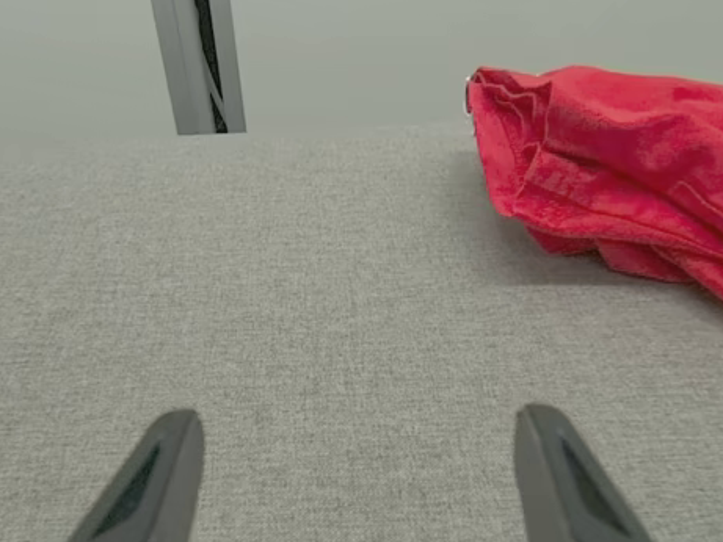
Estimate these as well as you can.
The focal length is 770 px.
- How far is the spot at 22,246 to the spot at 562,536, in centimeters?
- 29.0 centimeters.
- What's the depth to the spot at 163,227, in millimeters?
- 329 millimeters.
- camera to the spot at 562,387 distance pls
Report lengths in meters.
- 0.237 meters.
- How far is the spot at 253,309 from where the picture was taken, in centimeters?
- 27.4 centimeters.
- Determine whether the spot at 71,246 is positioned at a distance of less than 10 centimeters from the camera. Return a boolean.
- False
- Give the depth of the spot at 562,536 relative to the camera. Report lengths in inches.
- 3.1 inches.
